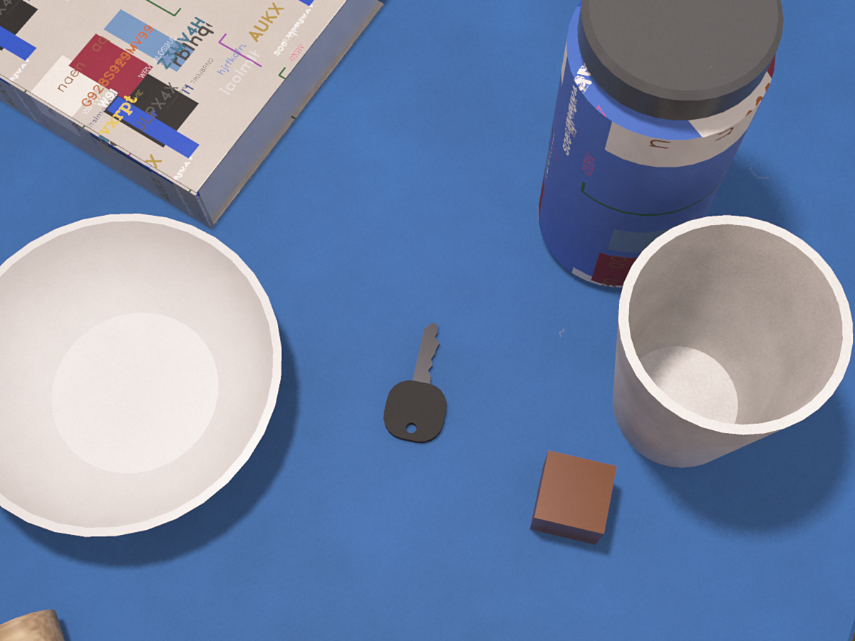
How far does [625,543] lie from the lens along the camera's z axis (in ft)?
1.382

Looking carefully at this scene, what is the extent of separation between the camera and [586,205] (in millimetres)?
395

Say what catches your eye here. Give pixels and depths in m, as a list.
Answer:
- jar (648, 122): 0.335 m
- key (417, 398): 0.438 m

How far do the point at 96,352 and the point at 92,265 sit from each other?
3.4 cm

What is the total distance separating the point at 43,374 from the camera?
440 millimetres

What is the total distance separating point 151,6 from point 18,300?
0.130 metres

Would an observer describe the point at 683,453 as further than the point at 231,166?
No

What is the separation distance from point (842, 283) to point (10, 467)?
32.3cm

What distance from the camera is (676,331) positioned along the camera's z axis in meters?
0.430

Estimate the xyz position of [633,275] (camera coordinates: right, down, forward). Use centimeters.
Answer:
(6.3, -1.4, 35.6)

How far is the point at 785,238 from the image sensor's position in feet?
1.178

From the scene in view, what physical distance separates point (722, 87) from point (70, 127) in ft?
0.868

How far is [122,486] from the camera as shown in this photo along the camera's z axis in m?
0.424

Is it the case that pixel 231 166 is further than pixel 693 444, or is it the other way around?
pixel 231 166

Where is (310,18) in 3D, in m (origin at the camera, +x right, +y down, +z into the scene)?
(-0.047, -0.121, 0.461)

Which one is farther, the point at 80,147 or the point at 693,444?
the point at 80,147

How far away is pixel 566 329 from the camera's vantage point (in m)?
0.449

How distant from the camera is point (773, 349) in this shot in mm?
399
